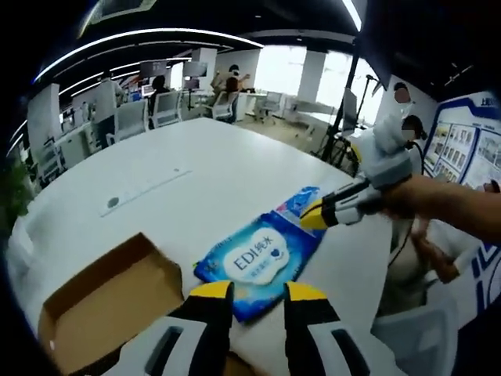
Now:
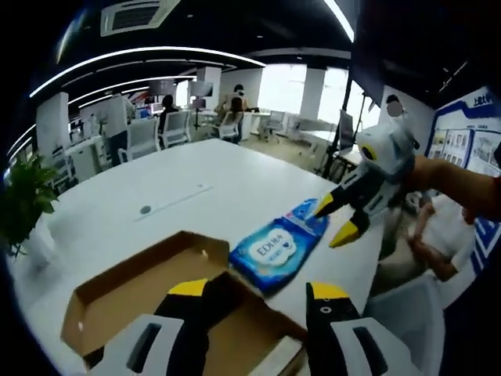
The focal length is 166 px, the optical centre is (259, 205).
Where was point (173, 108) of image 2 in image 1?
[165, 89]
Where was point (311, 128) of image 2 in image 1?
[309, 110]
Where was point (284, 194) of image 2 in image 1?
[277, 180]
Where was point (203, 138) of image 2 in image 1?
[194, 118]
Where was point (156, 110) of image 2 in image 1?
[146, 93]
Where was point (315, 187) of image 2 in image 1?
[314, 172]
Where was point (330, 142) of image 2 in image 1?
[331, 124]
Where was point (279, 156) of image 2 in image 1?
[275, 137]
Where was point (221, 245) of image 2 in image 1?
[173, 269]
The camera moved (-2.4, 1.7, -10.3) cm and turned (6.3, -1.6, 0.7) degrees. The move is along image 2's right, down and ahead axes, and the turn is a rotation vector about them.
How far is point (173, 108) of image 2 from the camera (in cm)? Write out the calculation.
Same point in image 1: (165, 89)
Lens distortion: too large to triangulate
Estimated depth ≈ 192.3 cm
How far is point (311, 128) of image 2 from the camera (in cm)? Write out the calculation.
Same point in image 1: (309, 110)
Lens distortion: too large to triangulate
Estimated depth ≈ 406.0 cm
